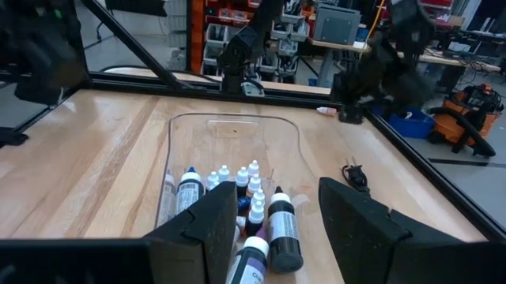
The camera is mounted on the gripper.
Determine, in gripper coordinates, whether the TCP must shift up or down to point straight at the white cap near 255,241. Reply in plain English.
In the end effector's frame, pointing straight at the white cap near 255,241 requires the gripper to move down.

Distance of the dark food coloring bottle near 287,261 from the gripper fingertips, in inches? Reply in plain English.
The dark food coloring bottle near 287,261 is located 6.9 inches from the end effector's fingertips.

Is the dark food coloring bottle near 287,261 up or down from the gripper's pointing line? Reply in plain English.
For pointing at the dark food coloring bottle near 287,261, the required vertical shift in the gripper frame is down.

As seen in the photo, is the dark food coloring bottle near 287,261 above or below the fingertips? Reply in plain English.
In the photo, the dark food coloring bottle near 287,261 is below the fingertips.

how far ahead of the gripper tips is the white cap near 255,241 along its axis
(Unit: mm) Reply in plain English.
Ignoring sideways offset, the white cap near 255,241 is ahead of the fingertips along the approach axis by 112 millimeters.

